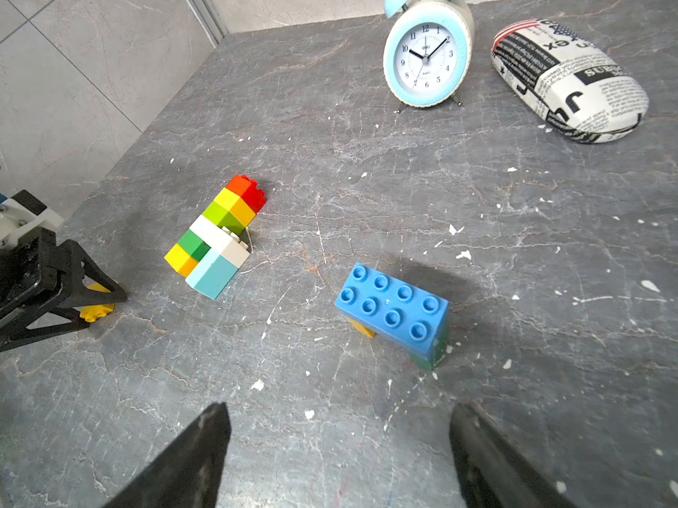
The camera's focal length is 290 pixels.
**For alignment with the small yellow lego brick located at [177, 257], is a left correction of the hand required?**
Yes

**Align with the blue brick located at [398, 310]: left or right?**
right

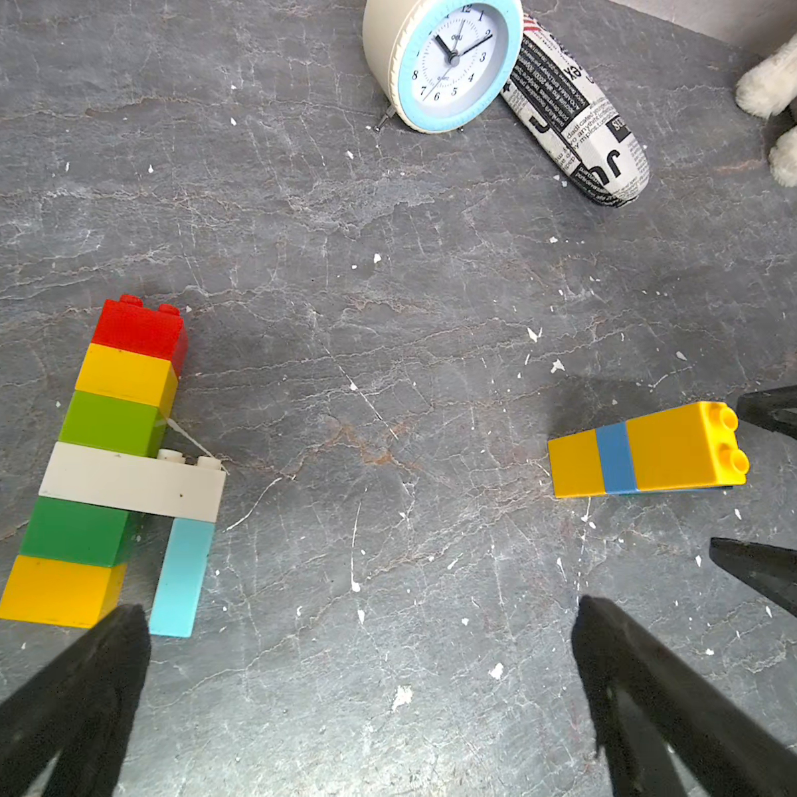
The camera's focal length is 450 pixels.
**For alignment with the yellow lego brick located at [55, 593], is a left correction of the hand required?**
Yes

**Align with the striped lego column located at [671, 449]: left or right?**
right

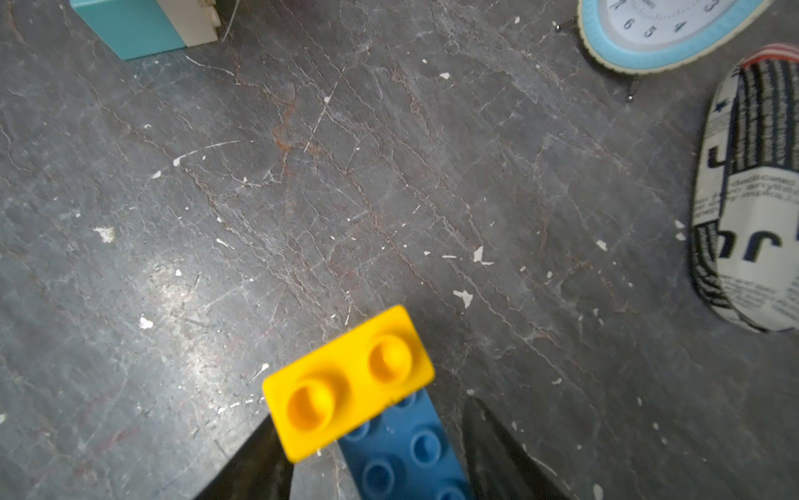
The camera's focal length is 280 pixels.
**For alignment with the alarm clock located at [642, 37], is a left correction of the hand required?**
No

